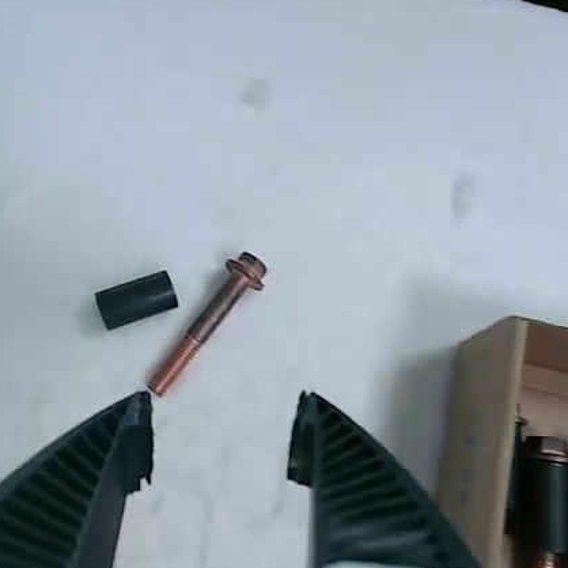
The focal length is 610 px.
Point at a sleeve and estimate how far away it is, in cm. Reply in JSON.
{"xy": [132, 300], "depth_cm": 26.6}
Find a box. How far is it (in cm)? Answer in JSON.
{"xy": [488, 413], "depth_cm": 22.8}
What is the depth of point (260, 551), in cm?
25.2
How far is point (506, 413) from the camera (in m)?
0.216
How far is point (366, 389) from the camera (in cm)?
26.7
